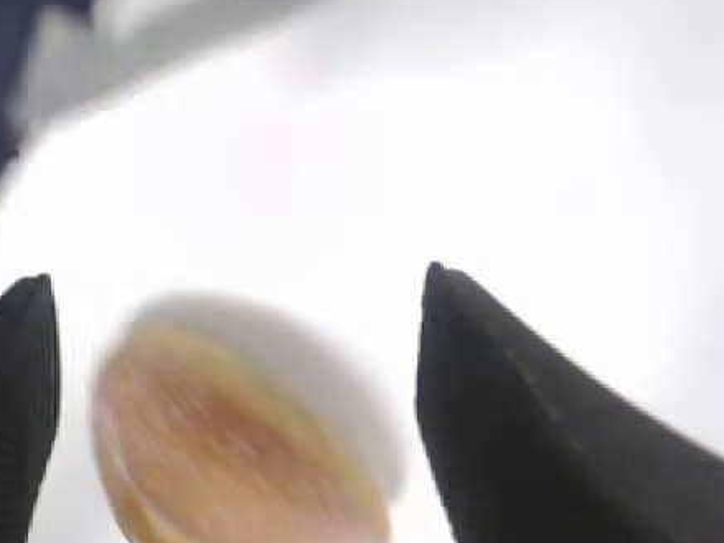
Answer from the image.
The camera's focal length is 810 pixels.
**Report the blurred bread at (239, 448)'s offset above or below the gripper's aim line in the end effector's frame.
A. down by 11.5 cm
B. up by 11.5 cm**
A

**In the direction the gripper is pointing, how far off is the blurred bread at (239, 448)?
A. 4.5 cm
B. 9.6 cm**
B

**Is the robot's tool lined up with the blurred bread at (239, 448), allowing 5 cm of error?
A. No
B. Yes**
A

